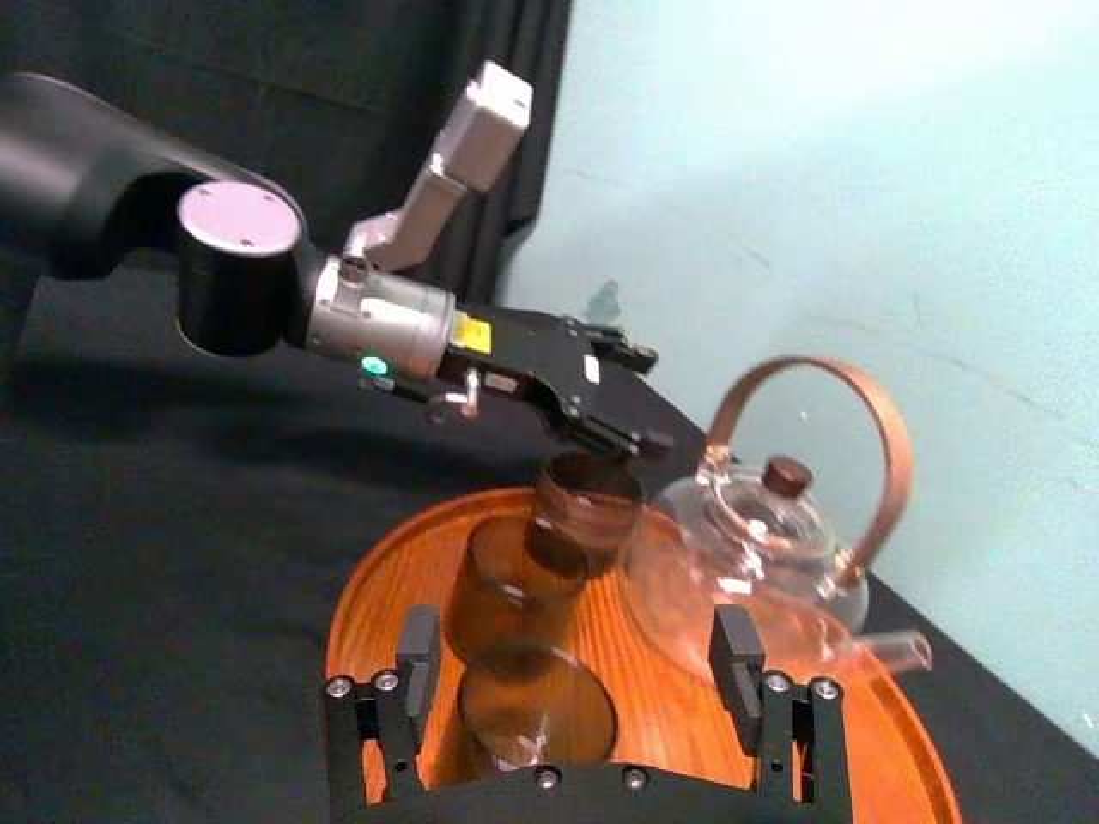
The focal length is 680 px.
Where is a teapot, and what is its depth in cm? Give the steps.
Position in the image: (734, 533)
Opposite edges: (699, 676), (854, 367)
Span in the image = √((854 − 699)² + (676 − 367)²) = 346 px
Physical span ≈ 19.1 cm
Distance = focal length × physical span ÷ span in the image = 680 × 19.1 ÷ 346 = 37.5 cm
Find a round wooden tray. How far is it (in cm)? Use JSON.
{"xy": [673, 721], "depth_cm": 35.6}
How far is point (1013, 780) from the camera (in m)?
0.392
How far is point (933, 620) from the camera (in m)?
0.545
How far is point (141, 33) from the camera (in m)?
0.740
